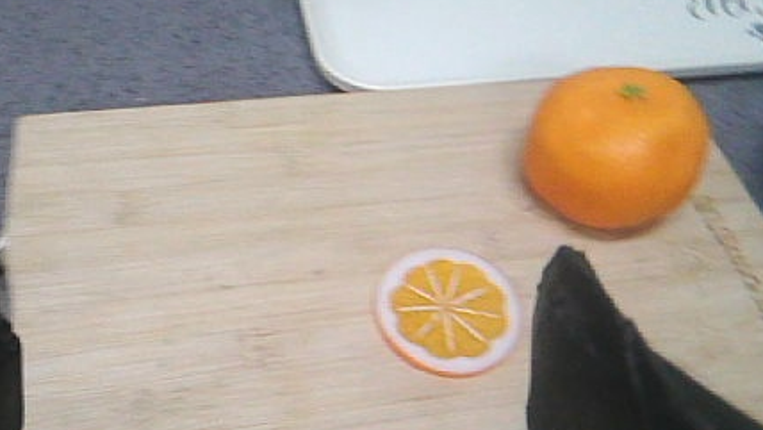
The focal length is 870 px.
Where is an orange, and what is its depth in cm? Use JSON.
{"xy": [619, 136], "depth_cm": 34.9}
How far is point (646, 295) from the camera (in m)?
0.357
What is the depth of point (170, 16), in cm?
48.1
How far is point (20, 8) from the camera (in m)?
0.477
